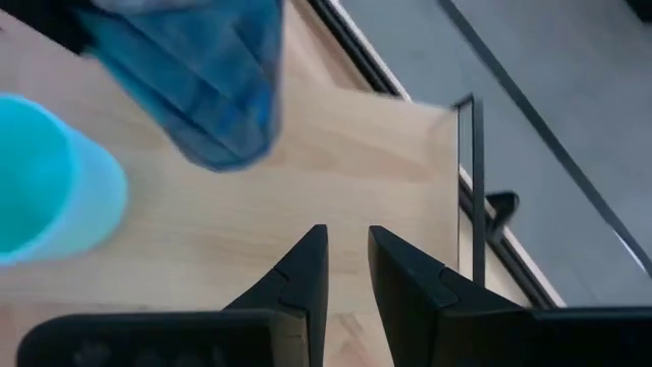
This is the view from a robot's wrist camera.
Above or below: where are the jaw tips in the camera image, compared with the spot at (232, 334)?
above

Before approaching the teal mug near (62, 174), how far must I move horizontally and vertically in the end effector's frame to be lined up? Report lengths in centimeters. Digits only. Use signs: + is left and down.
[+19.6, +2.0]

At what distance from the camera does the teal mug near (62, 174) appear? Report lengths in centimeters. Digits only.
23.2

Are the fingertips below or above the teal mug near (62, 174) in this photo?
below

